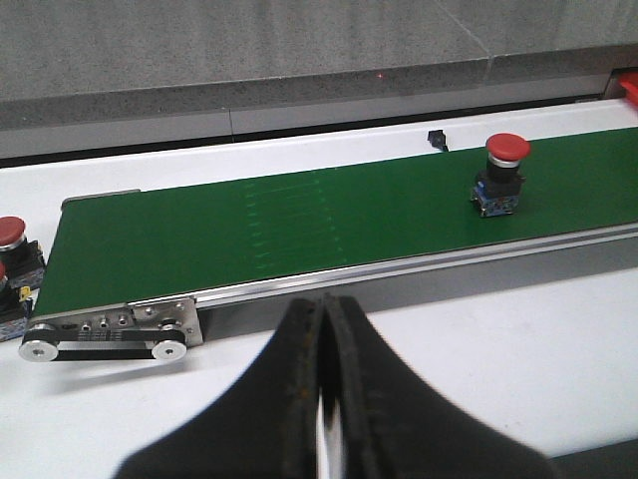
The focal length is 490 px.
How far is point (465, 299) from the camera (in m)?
0.486
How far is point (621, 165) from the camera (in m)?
0.528
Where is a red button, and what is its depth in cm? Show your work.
Position in the image: (508, 147)
Endpoints: (486, 147), (529, 147)
Apparent size = 529 - 486 = 43 px
Real size ≈ 3.7 cm
Depth = focal length × real size / apparent size = 490 × 3.7 / 43 = 42.2 cm
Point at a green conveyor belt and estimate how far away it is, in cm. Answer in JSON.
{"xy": [134, 246], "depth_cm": 45.3}
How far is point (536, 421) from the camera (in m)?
0.395
